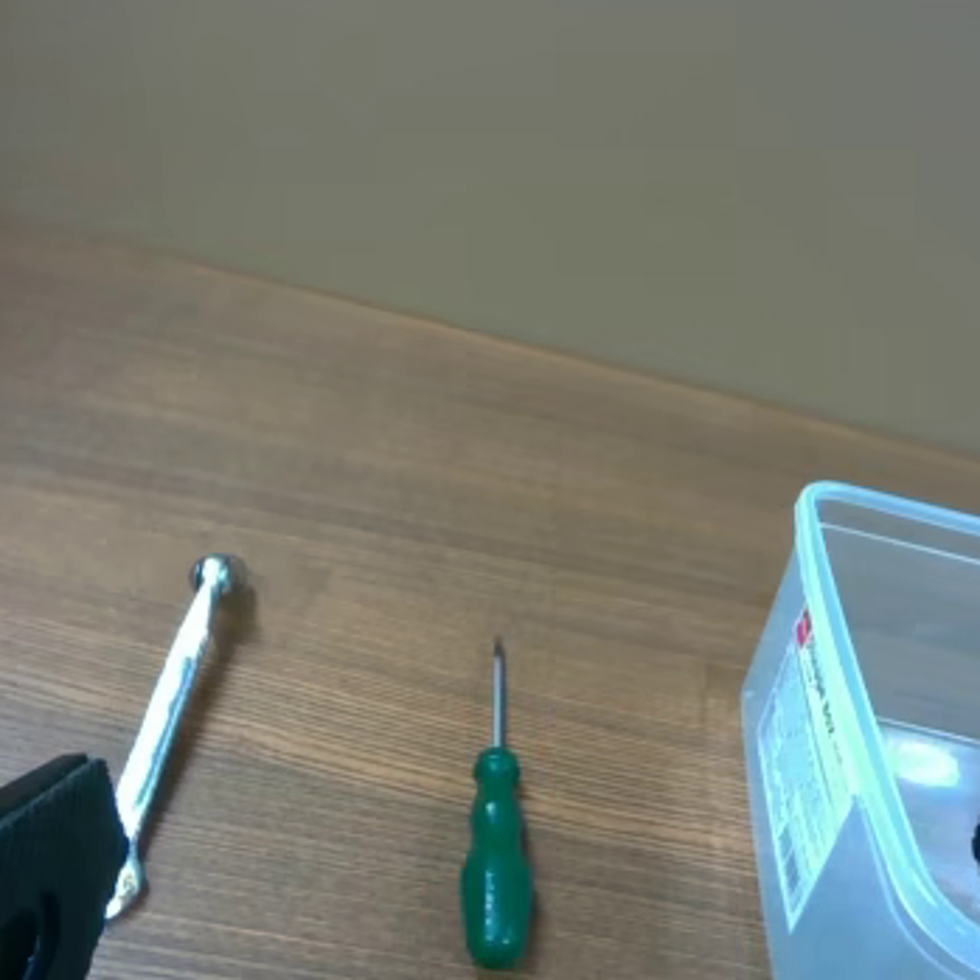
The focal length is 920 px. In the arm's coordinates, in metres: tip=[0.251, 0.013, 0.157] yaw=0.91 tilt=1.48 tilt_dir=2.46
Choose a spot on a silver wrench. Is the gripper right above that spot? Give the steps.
Silver wrench: at (223, 577)
Spot straight below the gripper: below the picture
Offset right in the picture ~ -0.090 m
Offset up in the picture ~ 0.204 m
Picture right, in the arm's axes = (cos(yaw), sin(yaw)) = (cos(0.91), sin(0.91)) = (0.614, 0.790)
Picture up, in the arm's axes = (-sin(yaw), cos(yaw)) = (-0.790, 0.614)
Move = offset right * picture right + offset up * picture up = -0.090 * (0.614, 0.790) + 0.204 * (-0.790, 0.614) = (-0.216, 0.054) m
Goal = tip + move = (0.251, 0.013) + (-0.216, 0.054) = (0.035, 0.067) m
Distance to move = sqrt((-0.216)**2 + 0.054**2) = 0.223 m
Lined up (within 0.02 m)? 0.223 >= 0.02, so no
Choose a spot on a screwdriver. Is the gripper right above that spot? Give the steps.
Screwdriver: at (495, 869)
Spot straight below the gripper: below the picture
Offset right in the picture ~ 0.019 m
Offset up in the picture ~ 0.102 m
Picture right, in the arm's axes = (cos(yaw), sin(yaw)) = (cos(0.91), sin(0.91)) = (0.614, 0.790)
Picture up, in the arm's axes = (-sin(yaw), cos(yaw)) = (-0.790, 0.614)
Move = offset right * picture right + offset up * picture up = 0.019 * (0.614, 0.790) + 0.102 * (-0.790, 0.614) = (-0.069, 0.078) m
Goal = tip + move = (0.251, 0.013) + (-0.069, 0.078) = (0.182, 0.091) m
Distance to move = sqrt((-0.069)**2 + 0.078**2) = 0.104 m
Lined up (within 0.02 m)? 0.104 >= 0.02, so no
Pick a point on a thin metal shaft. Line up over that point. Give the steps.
Thin metal shaft: at (495, 638)
Spot straight below the gripper: below the picture
Offset right in the picture ~ 0.015 m
Offset up in the picture ~ 0.215 m
Picture right, in the arm's axes = (cos(yaw), sin(yaw)) = (cos(0.91), sin(0.91)) = (0.614, 0.790)
Picture up, in the arm's axes = (-sin(yaw), cos(yaw)) = (-0.790, 0.614)
Move = offset right * picture right + offset up * picture up = 0.015 * (0.614, 0.790) + 0.215 * (-0.790, 0.614) = (-0.161, 0.144) m
Goal = tip + move = (0.251, 0.013) + (-0.161, 0.144) = (0.090, 0.157) m
Distance to move = sqrt((-0.161)**2 + 0.144**2) = 0.216 m
Already lined up (within 0.02 m)? 0.216 >= 0.02, so no
